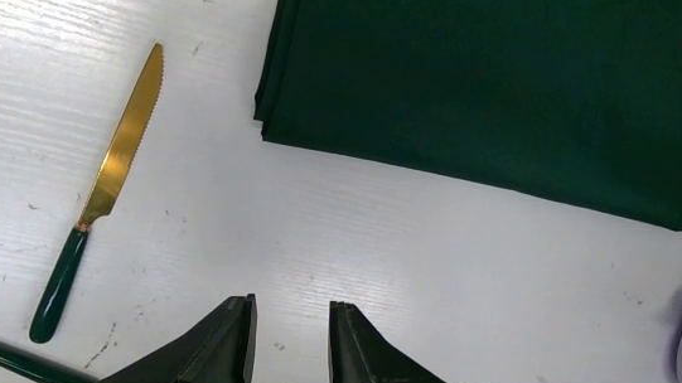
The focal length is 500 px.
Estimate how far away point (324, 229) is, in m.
0.344
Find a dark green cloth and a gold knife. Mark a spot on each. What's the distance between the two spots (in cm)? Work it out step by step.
Dark green cloth: at (545, 73), depth ≈ 33.3 cm
Gold knife: at (139, 108), depth ≈ 28.0 cm
Gap in the image plane ≈ 26.0 cm
Depth gap = 33.3 − 28.0 = 5.3 cm
Total distance = √(gap in the image plane² + depth gap²) = √(26.0² + 5.3²) = 26.5 cm
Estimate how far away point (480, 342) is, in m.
0.427
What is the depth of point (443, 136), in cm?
32.5
